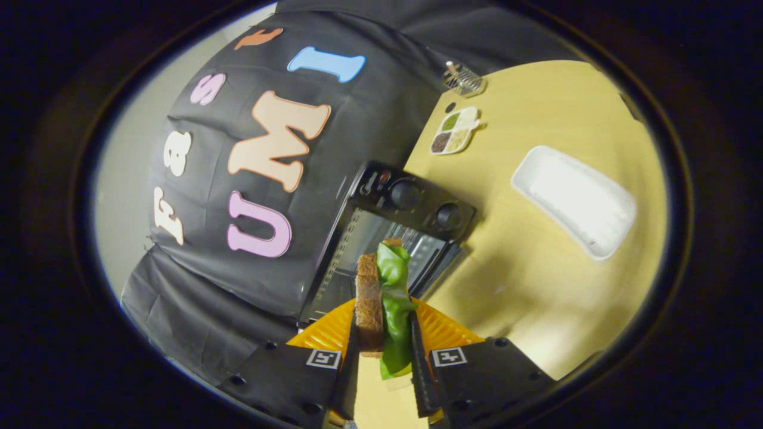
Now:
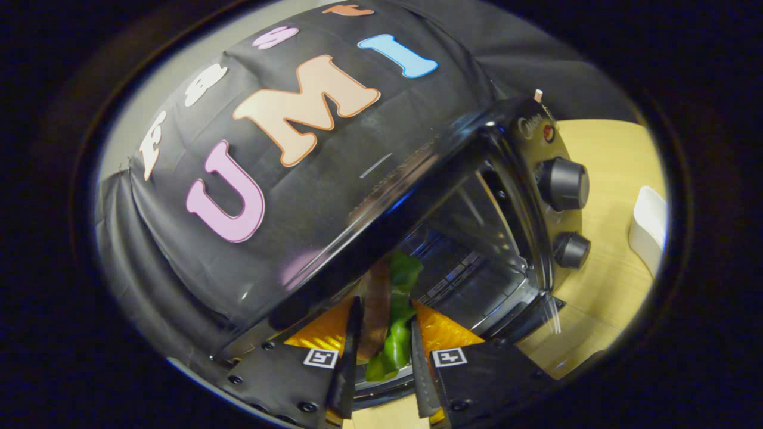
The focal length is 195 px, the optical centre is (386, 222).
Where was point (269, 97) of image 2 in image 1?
[247, 146]
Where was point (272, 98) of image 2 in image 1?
[250, 146]
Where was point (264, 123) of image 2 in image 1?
[256, 168]
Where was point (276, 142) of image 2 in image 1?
[274, 177]
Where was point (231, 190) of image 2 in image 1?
[259, 222]
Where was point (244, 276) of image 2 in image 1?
[295, 277]
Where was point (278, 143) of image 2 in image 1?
[276, 178]
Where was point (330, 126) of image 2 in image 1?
[306, 150]
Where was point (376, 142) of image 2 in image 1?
[345, 146]
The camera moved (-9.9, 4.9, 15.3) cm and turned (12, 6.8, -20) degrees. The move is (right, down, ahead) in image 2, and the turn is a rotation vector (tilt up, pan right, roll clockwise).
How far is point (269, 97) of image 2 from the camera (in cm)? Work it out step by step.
Same point in image 1: (247, 146)
Lens distortion: too large to triangulate
Estimated depth ≈ 36.7 cm
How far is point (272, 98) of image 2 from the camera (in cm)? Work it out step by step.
Same point in image 1: (250, 146)
Lens distortion: too large to triangulate
Estimated depth ≈ 37.1 cm
